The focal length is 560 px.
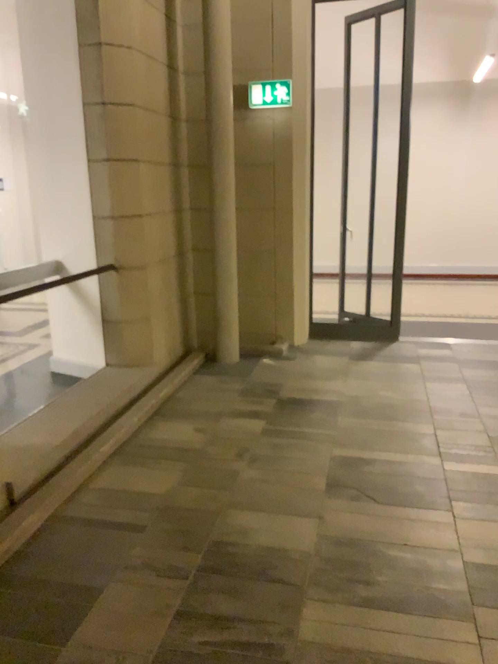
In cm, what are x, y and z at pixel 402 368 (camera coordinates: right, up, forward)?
(127, -36, 459)

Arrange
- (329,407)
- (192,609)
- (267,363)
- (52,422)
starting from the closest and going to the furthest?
(192,609) < (52,422) < (329,407) < (267,363)

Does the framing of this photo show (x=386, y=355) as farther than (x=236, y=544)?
Yes

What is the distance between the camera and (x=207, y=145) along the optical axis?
14.8 ft

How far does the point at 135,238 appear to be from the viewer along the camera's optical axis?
4.27 m

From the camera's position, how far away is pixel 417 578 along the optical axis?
2160 mm

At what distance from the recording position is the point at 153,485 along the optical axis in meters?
2.88

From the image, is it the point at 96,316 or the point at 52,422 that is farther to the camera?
the point at 96,316

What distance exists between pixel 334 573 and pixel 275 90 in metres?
3.98

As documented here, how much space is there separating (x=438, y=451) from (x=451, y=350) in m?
2.03

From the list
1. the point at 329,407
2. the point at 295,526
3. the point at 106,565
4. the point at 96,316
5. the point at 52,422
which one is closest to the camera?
the point at 106,565

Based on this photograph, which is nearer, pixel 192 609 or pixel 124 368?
pixel 192 609

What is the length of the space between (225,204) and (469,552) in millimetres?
3162

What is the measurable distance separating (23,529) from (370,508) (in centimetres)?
158

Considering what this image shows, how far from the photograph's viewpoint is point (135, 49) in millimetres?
3994

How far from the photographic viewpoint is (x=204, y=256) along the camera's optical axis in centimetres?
478

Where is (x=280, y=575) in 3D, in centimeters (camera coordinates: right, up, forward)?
(13, -99, 219)

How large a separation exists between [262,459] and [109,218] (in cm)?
219

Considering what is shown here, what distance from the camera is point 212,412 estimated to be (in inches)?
150

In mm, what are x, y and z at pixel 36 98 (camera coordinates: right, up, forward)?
(-1578, 1686, 4156)

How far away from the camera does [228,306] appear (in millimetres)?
4730

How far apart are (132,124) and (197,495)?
107 inches

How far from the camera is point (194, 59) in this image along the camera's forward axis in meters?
4.50
